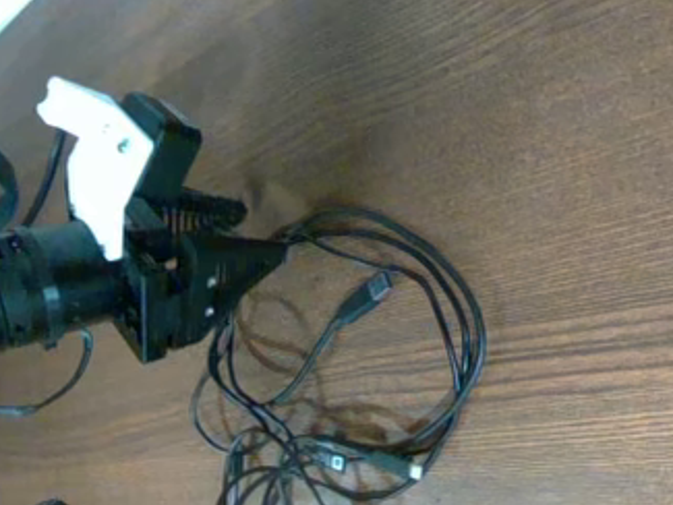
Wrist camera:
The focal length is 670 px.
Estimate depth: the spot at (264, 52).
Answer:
approximately 18.2in
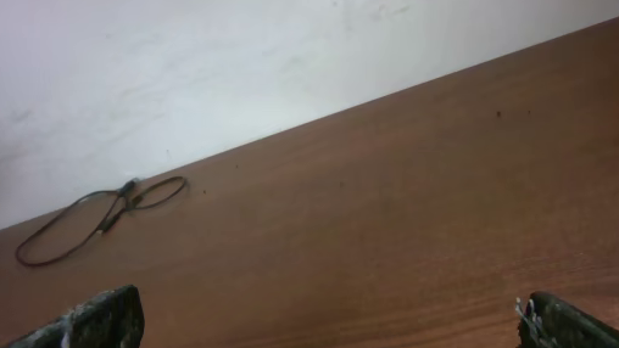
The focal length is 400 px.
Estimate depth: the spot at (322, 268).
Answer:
approximately 14.0in
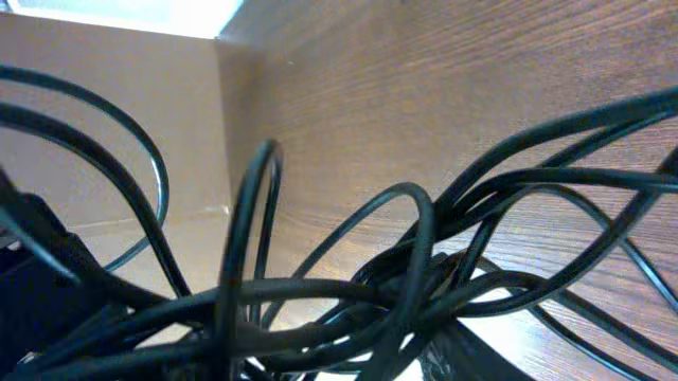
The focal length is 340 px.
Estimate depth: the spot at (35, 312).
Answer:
approximately 4.8in
